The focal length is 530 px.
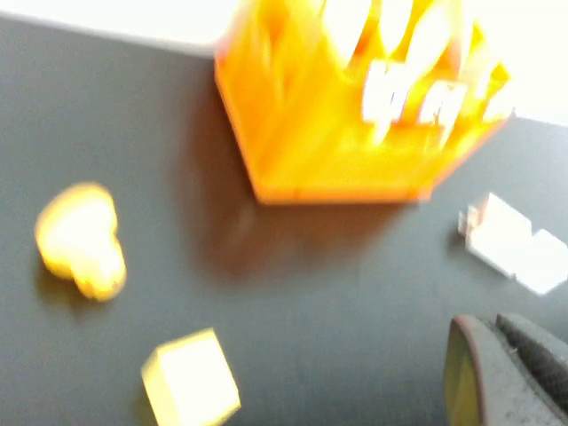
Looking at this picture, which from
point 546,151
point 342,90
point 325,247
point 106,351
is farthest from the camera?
point 546,151

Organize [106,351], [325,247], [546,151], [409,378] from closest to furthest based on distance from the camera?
[106,351] < [409,378] < [325,247] < [546,151]

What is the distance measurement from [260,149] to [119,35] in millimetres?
168

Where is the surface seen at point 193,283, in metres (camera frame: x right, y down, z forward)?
(-0.062, 0.045, 0.379)

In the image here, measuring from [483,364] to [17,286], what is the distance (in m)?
0.301

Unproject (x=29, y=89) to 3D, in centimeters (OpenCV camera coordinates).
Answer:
(-18.8, -9.9, 40.5)

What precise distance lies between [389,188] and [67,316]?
315mm

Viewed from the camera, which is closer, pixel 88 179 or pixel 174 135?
pixel 88 179

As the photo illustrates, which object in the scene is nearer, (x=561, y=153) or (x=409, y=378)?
(x=409, y=378)

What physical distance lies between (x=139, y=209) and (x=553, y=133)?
0.691 m

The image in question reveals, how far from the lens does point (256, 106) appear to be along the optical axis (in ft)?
1.489

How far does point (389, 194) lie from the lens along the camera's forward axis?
0.531 metres

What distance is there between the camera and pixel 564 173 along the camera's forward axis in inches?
30.10

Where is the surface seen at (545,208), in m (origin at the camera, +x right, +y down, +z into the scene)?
(0.332, -0.016, 0.679)

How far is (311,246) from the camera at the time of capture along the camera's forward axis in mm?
453

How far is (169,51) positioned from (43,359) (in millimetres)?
314

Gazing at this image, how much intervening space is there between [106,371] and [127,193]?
0.134 meters

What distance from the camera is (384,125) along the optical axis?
410mm

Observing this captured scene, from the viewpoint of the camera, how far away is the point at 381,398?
15.62 inches

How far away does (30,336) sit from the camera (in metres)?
0.309

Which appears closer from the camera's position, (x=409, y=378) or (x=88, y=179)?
(x=88, y=179)

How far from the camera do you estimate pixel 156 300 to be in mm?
358

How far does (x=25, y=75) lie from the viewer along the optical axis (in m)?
0.410
